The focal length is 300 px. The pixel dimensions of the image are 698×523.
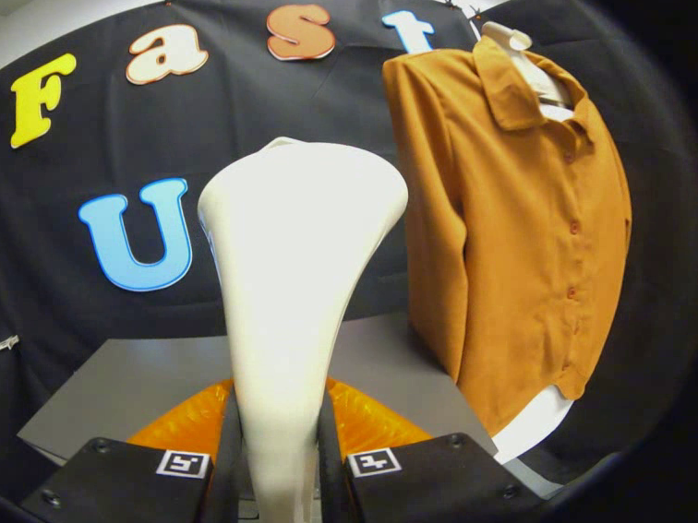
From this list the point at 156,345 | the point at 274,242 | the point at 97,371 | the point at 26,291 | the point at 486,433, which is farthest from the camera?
the point at 26,291

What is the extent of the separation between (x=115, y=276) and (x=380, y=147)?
836 mm

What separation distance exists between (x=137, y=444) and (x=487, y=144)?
1.171 feet

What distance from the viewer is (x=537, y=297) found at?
1.054 ft

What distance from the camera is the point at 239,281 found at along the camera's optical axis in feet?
0.377

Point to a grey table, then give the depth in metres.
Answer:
(126, 386), 0.302 metres

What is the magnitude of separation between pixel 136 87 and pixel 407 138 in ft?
2.439

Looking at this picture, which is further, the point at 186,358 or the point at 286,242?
the point at 186,358

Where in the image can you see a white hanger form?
(519, 45)

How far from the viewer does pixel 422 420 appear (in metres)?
0.260

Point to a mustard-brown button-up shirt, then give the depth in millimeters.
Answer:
[514,231], 294 millimeters

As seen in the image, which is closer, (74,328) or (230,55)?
(230,55)

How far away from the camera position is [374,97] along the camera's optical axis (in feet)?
2.347

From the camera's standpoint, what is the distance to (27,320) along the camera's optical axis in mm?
556

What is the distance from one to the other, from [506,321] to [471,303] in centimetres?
6.7

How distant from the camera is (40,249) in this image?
533 mm

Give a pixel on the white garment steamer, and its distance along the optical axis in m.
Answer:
(292, 276), 0.115 m

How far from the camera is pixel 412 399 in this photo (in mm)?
292

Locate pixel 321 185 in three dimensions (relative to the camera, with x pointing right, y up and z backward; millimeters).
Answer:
(-11, 36, -123)

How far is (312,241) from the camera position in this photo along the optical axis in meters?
0.118

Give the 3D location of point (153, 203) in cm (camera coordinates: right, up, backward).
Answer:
(-48.0, 16.8, -62.7)
